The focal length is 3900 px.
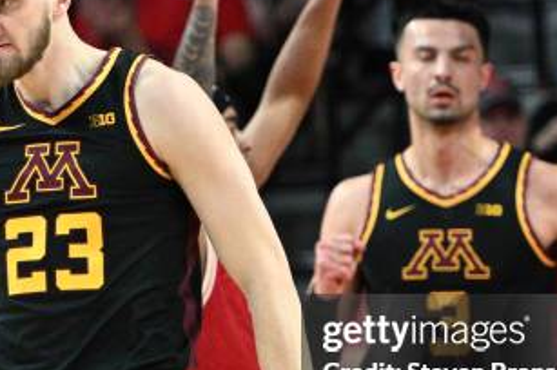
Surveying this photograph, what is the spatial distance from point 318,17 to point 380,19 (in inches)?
295

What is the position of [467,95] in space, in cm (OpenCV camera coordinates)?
(58, -27, 1196)

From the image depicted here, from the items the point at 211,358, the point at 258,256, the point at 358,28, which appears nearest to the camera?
the point at 258,256

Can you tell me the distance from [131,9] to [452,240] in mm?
6984

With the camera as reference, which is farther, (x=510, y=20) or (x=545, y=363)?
(x=510, y=20)

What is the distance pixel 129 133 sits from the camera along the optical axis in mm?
8799

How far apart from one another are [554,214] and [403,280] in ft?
1.61

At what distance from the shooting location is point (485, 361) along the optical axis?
11.6m

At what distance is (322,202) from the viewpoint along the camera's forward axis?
746 inches

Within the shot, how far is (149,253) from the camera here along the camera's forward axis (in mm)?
8823

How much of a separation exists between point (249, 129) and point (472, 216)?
1.00m

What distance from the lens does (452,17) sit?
476 inches

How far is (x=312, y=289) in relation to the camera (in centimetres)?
1161

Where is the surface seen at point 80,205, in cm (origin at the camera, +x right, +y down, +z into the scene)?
(-45, 5, 879)

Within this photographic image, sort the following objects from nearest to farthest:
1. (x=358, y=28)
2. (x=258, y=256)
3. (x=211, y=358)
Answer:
(x=258, y=256)
(x=211, y=358)
(x=358, y=28)

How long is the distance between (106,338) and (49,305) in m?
0.15

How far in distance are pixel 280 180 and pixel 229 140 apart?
33.0 feet

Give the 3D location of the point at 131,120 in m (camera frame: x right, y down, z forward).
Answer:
(-0.33, -0.15, 8.80)

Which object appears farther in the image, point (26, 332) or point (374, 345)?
point (374, 345)

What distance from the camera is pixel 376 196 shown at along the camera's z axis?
11995mm

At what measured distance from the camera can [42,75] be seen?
29.1 ft

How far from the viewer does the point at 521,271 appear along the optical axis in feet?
38.3

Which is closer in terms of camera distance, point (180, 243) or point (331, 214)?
point (180, 243)
